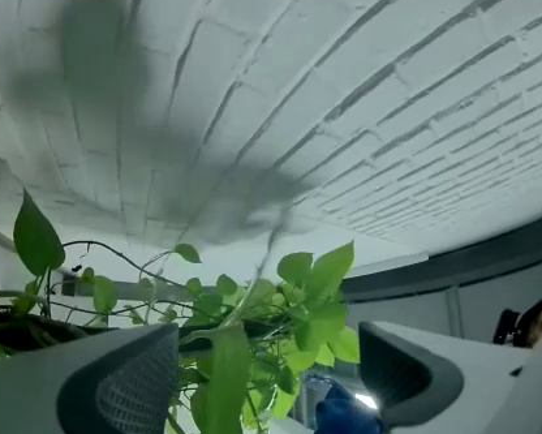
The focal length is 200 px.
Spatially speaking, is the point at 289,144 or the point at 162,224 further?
the point at 162,224

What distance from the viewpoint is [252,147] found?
318 millimetres

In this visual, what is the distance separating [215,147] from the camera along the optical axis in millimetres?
309

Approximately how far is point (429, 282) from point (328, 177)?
7.670ft

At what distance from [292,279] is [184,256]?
1.251 feet

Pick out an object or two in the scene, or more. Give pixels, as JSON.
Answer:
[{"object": "leaf", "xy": [210, 413]}]

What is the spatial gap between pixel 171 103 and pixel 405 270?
8.862 ft

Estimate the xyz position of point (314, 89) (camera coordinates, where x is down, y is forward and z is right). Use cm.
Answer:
(-16.3, 22.6, 5.5)

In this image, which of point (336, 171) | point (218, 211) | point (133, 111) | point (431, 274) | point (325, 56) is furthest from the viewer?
point (431, 274)

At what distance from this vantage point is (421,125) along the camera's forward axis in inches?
10.73

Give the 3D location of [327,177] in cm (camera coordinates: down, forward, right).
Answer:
(-8.5, 41.2, 12.1)

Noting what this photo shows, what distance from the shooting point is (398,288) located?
210.4cm

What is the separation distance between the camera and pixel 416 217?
0.660 m

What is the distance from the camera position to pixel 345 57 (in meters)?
0.186

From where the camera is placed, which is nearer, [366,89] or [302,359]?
[366,89]

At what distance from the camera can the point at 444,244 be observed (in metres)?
1.253

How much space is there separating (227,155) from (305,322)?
41.0 cm

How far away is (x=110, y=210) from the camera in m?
0.461
